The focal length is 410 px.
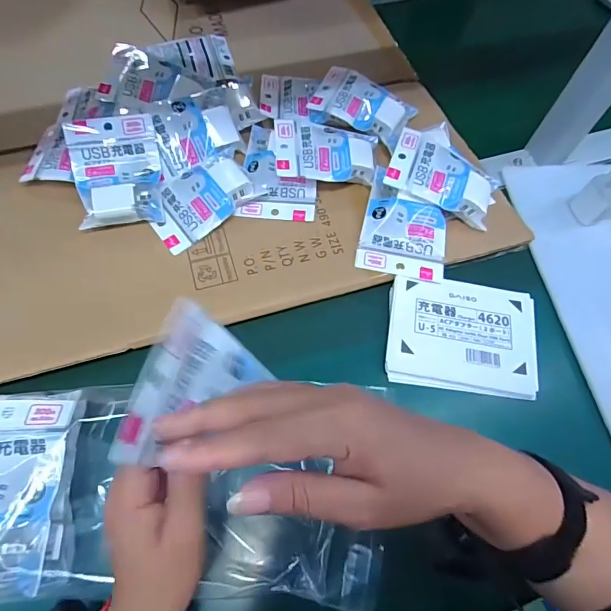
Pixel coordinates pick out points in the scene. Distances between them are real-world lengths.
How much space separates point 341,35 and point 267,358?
0.524m

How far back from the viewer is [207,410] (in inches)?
8.03

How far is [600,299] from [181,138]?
1.743 feet

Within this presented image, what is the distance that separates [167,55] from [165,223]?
270 mm

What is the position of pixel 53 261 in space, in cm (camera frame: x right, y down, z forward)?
(-27.4, -4.8, 44.1)

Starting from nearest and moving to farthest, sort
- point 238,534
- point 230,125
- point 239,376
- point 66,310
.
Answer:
point 239,376 < point 238,534 < point 66,310 < point 230,125

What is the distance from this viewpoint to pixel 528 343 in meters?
0.442

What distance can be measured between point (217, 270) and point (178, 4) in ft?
1.693

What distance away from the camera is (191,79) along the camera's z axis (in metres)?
0.549

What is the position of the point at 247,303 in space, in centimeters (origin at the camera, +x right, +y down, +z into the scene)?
(-6.1, -0.3, 43.1)

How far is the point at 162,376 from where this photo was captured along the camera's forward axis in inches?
9.58

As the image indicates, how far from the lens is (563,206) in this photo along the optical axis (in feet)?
1.798

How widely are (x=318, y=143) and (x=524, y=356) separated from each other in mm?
335

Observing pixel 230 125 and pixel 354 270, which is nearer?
pixel 354 270

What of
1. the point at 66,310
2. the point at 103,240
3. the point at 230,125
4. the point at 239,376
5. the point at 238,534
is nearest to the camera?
the point at 239,376

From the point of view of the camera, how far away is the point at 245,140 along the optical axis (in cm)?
54.0

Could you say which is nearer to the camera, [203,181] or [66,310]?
[66,310]

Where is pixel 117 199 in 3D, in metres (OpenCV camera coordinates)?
(-0.210, -0.119, 0.453)

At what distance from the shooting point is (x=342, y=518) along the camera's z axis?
0.194 metres

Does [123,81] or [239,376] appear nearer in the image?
[239,376]

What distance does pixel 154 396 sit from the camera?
239mm

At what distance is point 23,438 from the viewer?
317 millimetres

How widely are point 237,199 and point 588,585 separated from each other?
451 mm
